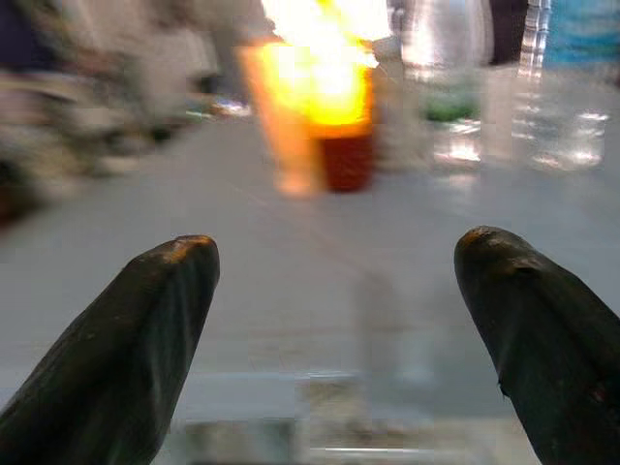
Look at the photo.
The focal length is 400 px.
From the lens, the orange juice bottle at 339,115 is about 36 centimetres away.
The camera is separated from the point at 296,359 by 21 centimetres.
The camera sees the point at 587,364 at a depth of 6 centimetres.
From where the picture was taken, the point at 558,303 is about 7 centimetres away.
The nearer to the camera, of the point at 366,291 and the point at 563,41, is the point at 366,291.
